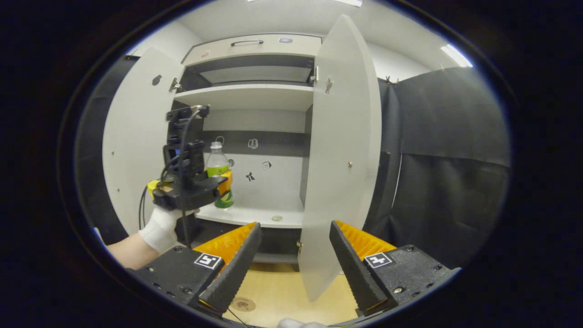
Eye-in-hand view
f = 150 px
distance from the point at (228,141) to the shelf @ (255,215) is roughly 37.3 centimeters
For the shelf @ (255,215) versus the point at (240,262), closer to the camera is the point at (240,262).
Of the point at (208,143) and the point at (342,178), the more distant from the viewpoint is the point at (208,143).
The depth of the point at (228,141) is 59.4 centimeters.
